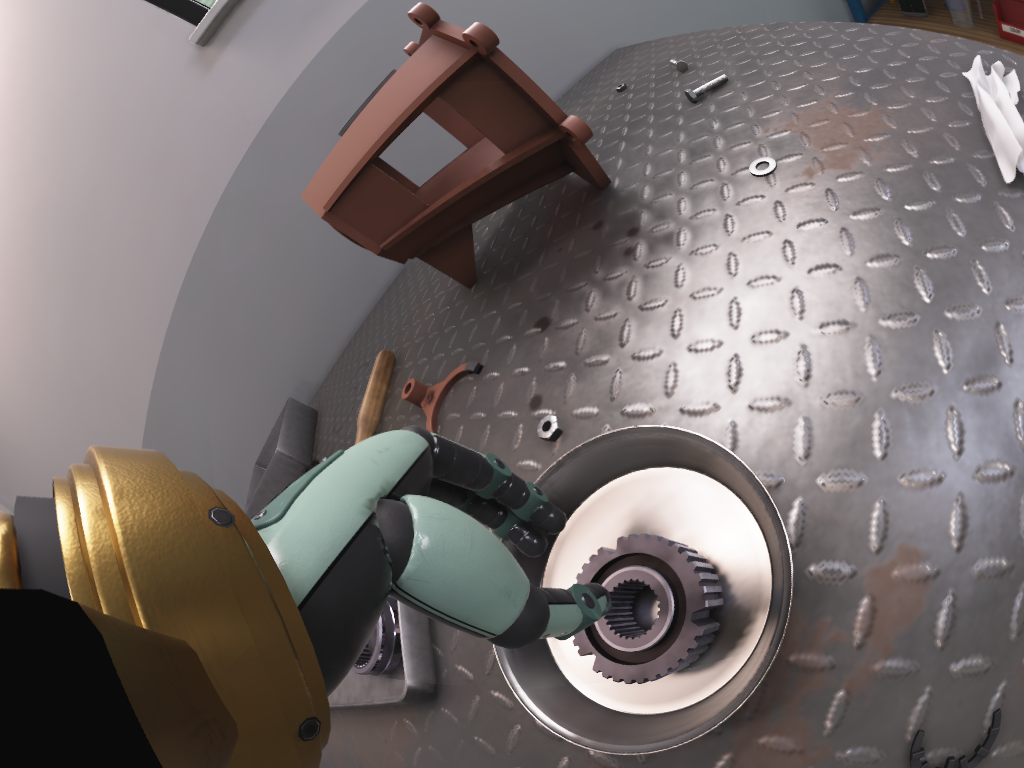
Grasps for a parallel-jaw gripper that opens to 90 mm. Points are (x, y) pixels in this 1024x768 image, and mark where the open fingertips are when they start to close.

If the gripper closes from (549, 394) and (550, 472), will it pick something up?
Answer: Yes

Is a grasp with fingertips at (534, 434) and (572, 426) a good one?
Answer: Yes

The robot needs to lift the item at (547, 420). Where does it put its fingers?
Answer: [[538, 455], [567, 404]]

